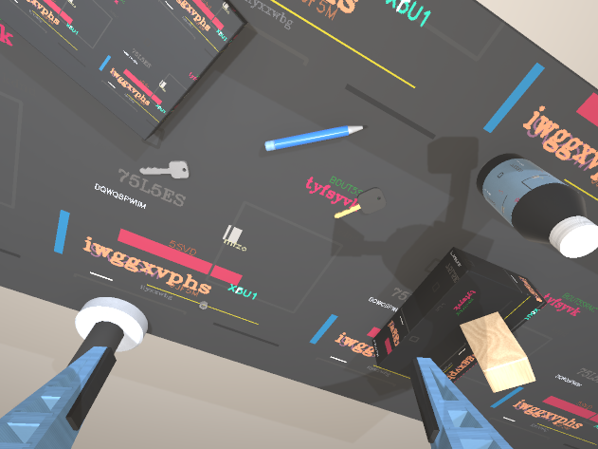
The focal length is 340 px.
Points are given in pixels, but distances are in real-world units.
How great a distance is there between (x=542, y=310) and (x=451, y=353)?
143 millimetres

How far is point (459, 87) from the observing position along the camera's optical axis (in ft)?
1.018

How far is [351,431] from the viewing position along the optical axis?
2.067m

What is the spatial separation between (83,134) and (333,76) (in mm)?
250

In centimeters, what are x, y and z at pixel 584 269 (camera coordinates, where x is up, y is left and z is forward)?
(-5.5, -35.5, 42.1)

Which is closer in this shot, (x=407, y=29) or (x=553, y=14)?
(x=407, y=29)

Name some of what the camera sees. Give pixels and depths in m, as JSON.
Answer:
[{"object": "bottle", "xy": [538, 205], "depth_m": 0.275}, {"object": "block", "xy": [498, 352], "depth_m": 0.363}, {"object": "key", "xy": [367, 202], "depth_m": 0.370}, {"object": "box", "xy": [449, 308], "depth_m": 0.396}, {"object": "pen", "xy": [312, 137], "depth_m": 0.326}]

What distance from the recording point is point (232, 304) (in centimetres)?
45.7

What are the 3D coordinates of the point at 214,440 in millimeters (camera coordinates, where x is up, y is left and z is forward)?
(-1371, 536, 2140)

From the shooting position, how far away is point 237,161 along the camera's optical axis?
35.0 cm

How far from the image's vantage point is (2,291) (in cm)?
147.4

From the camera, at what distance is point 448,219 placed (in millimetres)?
385

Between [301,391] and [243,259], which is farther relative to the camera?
[301,391]

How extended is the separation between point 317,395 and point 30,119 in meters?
1.896

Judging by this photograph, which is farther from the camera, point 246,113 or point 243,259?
point 243,259

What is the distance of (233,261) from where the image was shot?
419mm

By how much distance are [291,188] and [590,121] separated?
29.7 cm

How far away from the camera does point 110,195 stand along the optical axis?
0.371m
